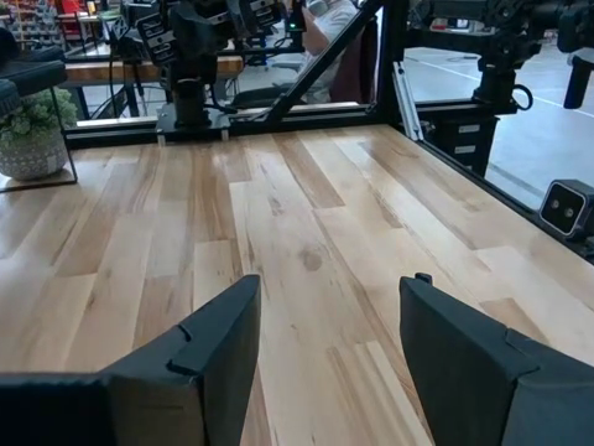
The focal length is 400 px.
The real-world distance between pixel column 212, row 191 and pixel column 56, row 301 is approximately 241 mm.
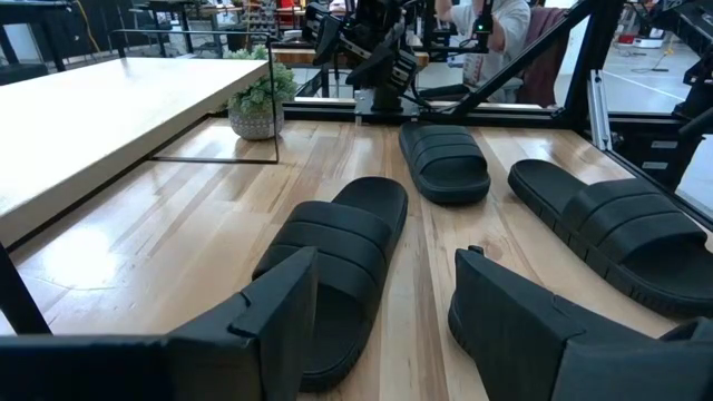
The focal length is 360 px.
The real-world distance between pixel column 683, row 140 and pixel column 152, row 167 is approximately 976 mm.
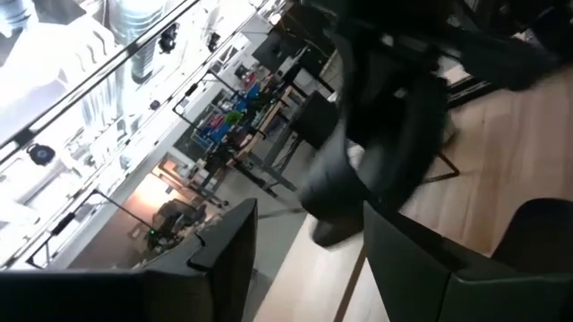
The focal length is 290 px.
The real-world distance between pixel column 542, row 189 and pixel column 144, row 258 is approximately 3705 mm.
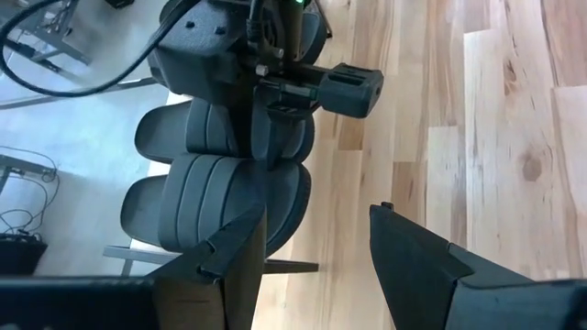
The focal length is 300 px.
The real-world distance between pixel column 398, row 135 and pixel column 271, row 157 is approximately 243 mm.
